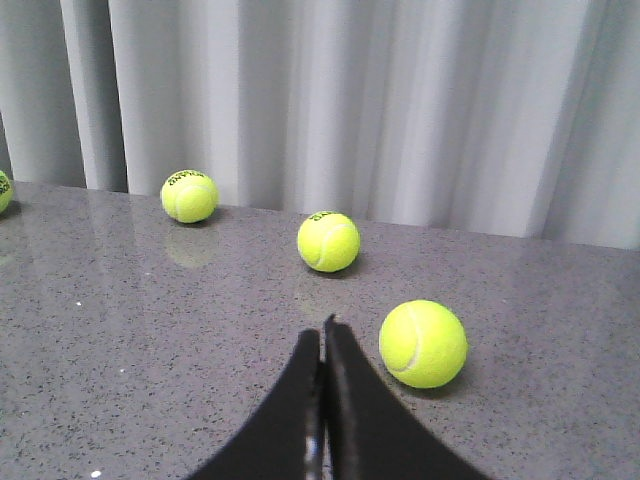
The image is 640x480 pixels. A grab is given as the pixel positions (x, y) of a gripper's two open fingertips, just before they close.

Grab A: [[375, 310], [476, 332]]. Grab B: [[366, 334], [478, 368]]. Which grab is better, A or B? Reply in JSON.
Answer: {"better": "B", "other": "slips"}

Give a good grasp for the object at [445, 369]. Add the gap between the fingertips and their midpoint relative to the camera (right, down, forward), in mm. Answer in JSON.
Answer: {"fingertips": [[372, 347], [475, 349]], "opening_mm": 80, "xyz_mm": [82, 92, 379]}

